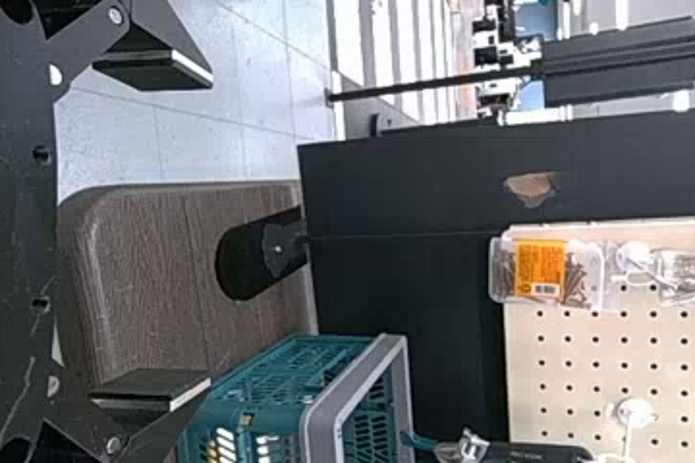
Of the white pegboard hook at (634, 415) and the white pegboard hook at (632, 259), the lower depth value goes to the white pegboard hook at (632, 259).
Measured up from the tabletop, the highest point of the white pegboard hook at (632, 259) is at 41.4 centimeters.
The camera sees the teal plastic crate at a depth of 34.2 centimeters.
